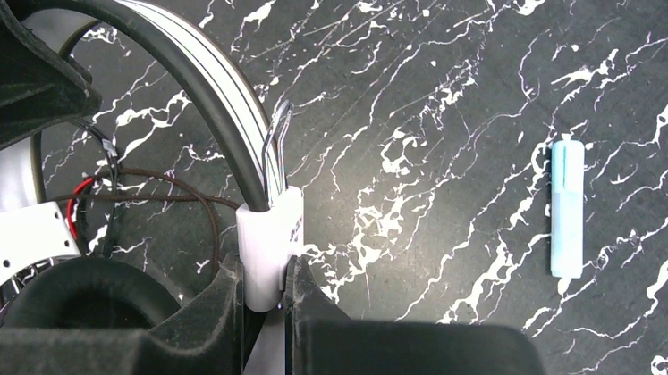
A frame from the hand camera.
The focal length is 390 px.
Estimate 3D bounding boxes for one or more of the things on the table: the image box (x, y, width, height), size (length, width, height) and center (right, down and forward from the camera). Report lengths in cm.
1. light blue marker: [551, 140, 34, 139]; [11.4, 2.5, 1.7]; [19.8, 2.0, 35.5] cm

